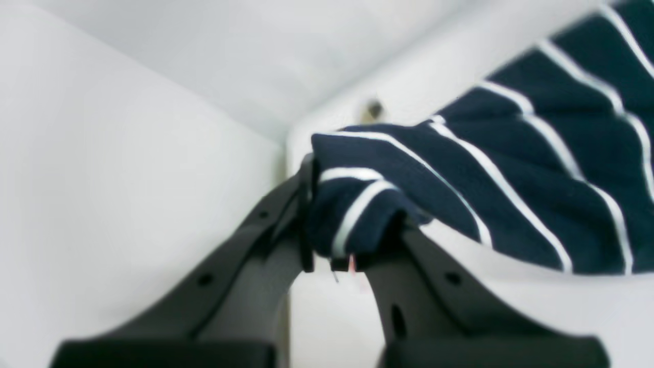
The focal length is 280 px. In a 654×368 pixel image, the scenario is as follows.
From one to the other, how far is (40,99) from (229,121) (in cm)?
35.5

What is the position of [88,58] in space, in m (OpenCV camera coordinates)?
(-0.475, -0.250, 0.532)

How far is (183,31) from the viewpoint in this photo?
21.97 inches

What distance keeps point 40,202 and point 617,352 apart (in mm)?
742

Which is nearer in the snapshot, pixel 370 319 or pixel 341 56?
pixel 370 319

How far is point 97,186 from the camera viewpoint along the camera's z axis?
48.7cm

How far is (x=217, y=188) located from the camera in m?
0.656

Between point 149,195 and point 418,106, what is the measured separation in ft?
1.764

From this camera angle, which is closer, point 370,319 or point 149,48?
point 370,319

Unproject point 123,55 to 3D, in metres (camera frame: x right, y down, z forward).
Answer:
(-0.444, -0.278, 0.583)

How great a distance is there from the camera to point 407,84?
0.518m

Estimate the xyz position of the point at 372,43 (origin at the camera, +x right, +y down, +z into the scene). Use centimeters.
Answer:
(8.6, -30.7, 59.3)

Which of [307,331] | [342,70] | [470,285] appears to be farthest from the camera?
[342,70]

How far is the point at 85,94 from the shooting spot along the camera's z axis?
1.680ft

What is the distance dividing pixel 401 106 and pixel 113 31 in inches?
23.13

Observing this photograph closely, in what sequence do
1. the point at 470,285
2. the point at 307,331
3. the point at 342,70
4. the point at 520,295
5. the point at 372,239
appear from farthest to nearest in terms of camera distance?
the point at 342,70 → the point at 307,331 → the point at 520,295 → the point at 372,239 → the point at 470,285

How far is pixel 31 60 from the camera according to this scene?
0.464 metres

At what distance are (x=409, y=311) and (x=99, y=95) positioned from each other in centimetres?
68.8

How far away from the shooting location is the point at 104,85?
0.541 m

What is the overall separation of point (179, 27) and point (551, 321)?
746mm

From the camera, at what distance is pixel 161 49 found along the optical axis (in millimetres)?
585

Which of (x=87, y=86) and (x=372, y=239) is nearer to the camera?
(x=372, y=239)

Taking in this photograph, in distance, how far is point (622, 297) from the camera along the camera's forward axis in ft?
0.809
